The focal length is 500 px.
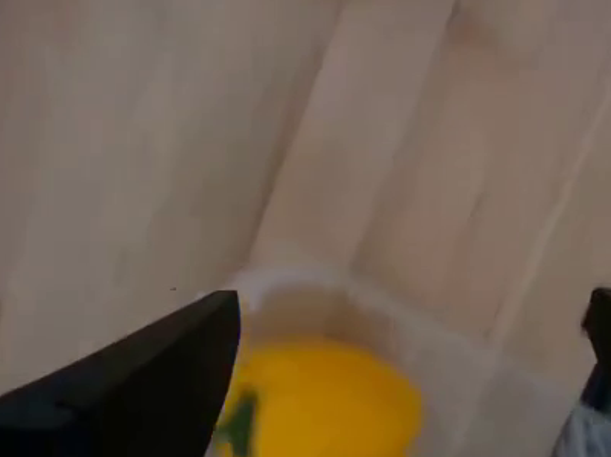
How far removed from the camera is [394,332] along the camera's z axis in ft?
0.808

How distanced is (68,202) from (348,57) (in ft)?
0.450

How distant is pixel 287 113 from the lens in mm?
224

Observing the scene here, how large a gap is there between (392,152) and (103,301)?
149 mm

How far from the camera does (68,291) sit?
237 millimetres

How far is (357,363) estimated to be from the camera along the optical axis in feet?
0.653

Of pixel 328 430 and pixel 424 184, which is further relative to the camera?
pixel 424 184

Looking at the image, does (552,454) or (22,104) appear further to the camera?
(552,454)

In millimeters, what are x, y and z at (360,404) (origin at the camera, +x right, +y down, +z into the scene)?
(21, 67, 186)

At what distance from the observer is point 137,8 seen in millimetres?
214

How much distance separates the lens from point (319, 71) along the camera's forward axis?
0.221 m

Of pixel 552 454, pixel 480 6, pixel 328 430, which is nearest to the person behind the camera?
pixel 328 430

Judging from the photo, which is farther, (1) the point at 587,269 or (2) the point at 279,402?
(1) the point at 587,269

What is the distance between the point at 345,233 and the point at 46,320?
140 mm

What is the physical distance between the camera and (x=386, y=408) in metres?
0.190

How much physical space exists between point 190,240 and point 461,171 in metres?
0.131

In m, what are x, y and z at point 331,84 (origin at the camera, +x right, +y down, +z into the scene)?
(0.012, -0.064, 0.222)

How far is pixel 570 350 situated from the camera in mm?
253

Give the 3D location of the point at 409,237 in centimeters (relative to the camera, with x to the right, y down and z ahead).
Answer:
(5.1, 0.4, 23.7)

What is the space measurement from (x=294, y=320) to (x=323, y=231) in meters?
0.046

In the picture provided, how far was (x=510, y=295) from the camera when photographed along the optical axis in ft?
0.804

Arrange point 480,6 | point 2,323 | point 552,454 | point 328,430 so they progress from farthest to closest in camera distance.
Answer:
point 552,454 > point 2,323 > point 480,6 > point 328,430

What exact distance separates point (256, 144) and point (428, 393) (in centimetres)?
15.3
